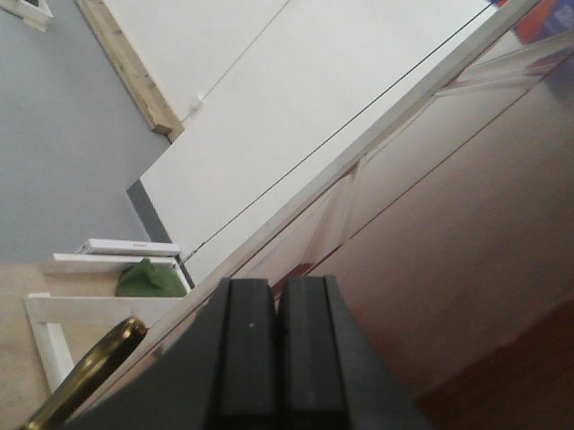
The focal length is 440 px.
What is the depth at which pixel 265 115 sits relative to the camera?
6.084ft

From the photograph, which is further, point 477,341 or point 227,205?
point 227,205

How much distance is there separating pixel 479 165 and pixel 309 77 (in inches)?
64.14

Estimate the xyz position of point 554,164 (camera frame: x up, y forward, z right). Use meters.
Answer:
(0.010, 0.150, 0.093)

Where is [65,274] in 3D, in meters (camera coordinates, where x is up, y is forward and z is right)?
(-0.319, 1.802, -0.847)

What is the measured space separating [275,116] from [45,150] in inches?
44.65

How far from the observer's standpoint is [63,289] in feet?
5.76

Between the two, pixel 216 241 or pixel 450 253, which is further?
pixel 216 241

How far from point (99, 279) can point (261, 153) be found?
89.7 centimetres

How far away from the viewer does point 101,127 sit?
8.123ft

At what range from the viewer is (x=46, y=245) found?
1709 millimetres

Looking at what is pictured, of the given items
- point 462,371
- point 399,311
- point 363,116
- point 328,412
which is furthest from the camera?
point 363,116

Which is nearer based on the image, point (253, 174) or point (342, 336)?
point (342, 336)

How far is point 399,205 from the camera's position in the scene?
20.8 cm

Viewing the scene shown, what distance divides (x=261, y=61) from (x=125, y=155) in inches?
38.20

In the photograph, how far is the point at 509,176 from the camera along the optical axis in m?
0.16

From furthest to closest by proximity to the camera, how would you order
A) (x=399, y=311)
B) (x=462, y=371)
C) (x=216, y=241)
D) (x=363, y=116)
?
(x=216, y=241), (x=363, y=116), (x=399, y=311), (x=462, y=371)

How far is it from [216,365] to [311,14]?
1.93m

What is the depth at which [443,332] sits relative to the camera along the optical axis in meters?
0.12

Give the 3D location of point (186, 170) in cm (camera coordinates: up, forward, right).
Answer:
(10.9, 195.7, -39.8)

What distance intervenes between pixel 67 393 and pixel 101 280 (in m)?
1.78

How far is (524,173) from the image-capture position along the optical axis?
0.519ft

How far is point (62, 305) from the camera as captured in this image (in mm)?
1385
